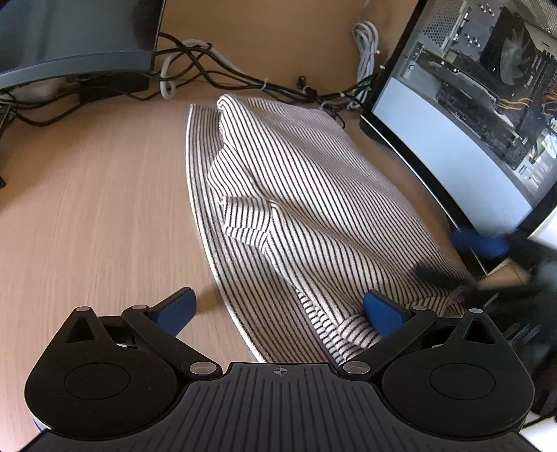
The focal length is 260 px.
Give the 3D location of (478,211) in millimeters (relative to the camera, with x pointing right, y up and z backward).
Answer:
(252, 20, -258)

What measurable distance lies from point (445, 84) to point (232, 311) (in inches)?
17.88

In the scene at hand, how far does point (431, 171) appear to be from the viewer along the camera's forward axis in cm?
32.3

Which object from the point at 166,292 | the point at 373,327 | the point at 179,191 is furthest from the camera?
the point at 179,191

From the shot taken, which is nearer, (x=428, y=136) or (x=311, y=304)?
(x=311, y=304)

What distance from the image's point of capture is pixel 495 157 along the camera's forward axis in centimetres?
23.5

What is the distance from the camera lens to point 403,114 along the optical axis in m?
0.360

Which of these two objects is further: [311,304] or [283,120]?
[283,120]

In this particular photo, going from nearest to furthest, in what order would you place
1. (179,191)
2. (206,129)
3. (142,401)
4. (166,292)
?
1. (142,401)
2. (166,292)
3. (179,191)
4. (206,129)

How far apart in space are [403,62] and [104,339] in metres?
0.514

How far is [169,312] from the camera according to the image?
101 millimetres

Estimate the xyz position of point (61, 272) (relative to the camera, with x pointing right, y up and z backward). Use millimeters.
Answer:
(-144, -30, -123)

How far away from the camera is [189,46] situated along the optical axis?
0.277 metres

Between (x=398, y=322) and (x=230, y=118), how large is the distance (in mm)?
198

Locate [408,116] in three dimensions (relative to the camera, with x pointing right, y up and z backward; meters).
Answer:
(0.205, 0.177, -0.353)

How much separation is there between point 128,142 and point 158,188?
8.2 centimetres

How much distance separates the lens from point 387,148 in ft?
1.354

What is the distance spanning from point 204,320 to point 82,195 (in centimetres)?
14.5

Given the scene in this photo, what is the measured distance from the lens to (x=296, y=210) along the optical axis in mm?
180

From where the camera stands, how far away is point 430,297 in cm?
15.3

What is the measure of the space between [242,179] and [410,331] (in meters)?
0.153

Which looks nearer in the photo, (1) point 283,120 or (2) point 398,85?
(1) point 283,120

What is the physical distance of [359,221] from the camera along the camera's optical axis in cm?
18.2
